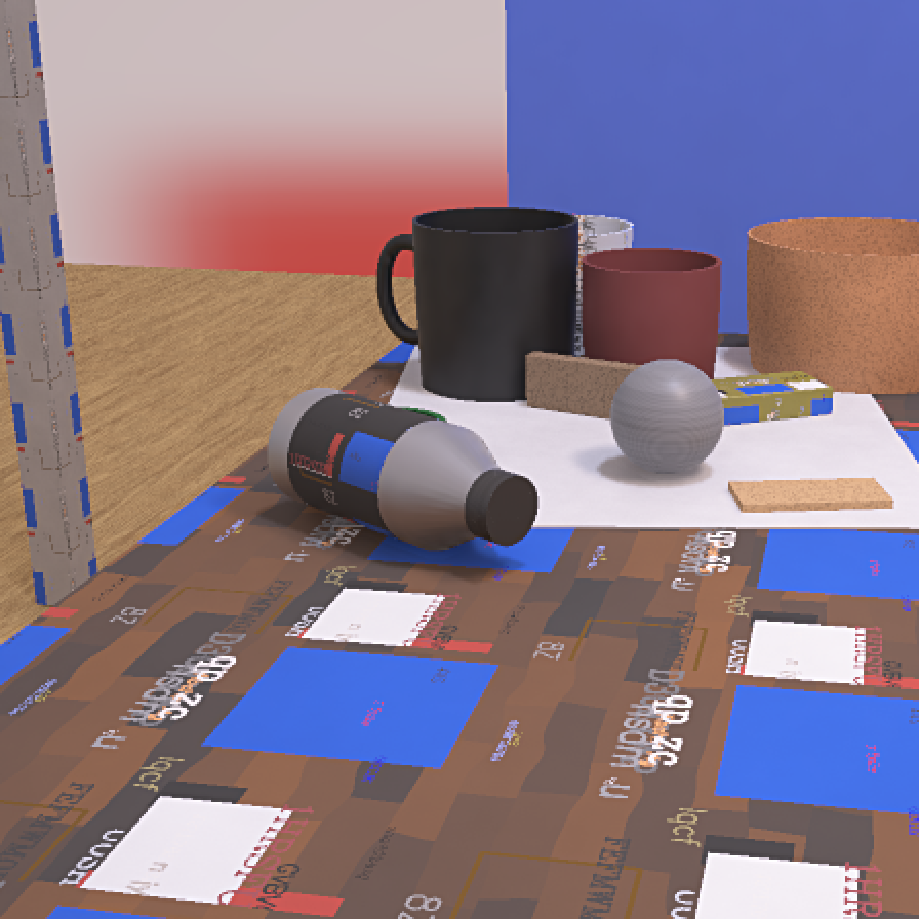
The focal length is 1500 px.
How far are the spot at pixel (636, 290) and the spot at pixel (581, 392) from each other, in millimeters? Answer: 66 millimeters
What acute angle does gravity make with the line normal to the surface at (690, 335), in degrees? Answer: 88 degrees
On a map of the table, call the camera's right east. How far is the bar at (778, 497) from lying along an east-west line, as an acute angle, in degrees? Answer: 1 degree
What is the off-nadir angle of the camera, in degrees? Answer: 72 degrees
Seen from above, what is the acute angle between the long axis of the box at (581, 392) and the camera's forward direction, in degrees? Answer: 57 degrees
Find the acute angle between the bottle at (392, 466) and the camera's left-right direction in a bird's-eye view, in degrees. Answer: 48 degrees
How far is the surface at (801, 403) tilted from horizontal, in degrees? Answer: 90 degrees
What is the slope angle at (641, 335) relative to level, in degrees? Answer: 88 degrees
